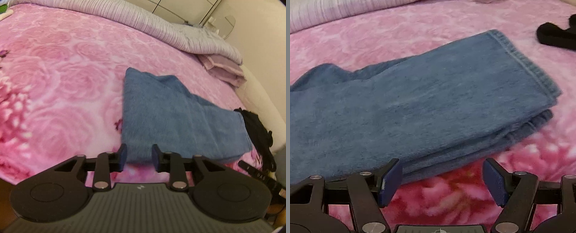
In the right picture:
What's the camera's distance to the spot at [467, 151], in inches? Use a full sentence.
Measured from the camera, the spot at [467, 151] is 9.3 inches away.

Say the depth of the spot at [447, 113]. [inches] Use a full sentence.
The distance from the camera to the spot at [447, 113] is 10.3 inches.

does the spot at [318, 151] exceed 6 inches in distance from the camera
Yes.

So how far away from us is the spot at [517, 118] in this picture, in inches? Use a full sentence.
The spot at [517, 118] lies at roughly 9.4 inches from the camera.

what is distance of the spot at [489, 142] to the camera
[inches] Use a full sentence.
Seen from the camera, the spot at [489, 142] lies at a depth of 9.4 inches.

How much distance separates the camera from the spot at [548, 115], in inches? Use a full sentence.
The camera's distance to the spot at [548, 115] comes out to 10.3 inches.

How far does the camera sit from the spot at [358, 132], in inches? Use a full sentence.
From the lens, the spot at [358, 132] is about 10.4 inches away.

